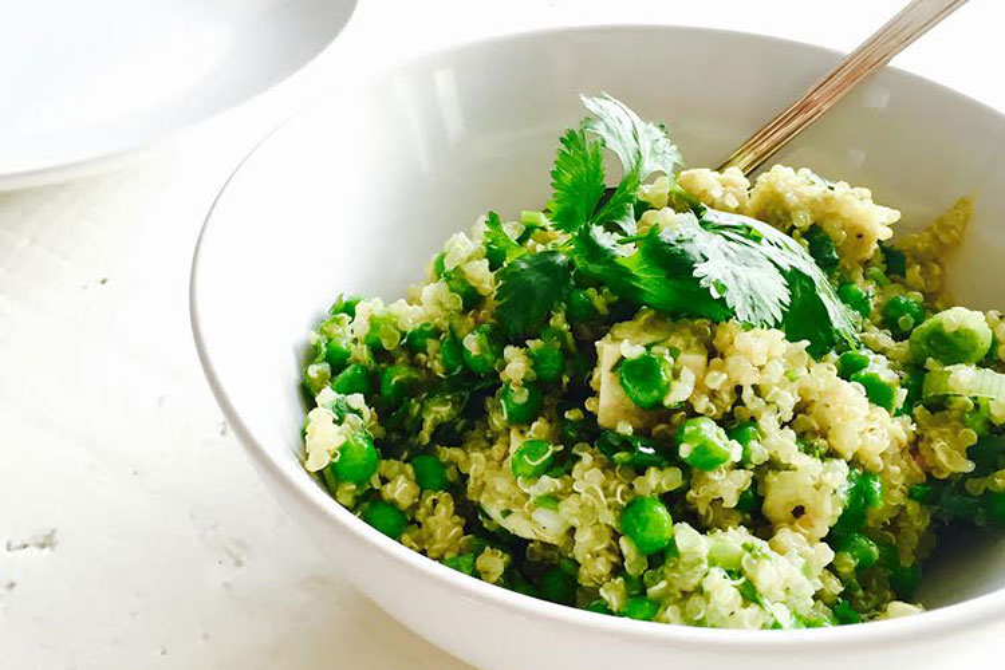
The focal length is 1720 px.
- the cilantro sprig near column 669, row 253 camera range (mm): 259
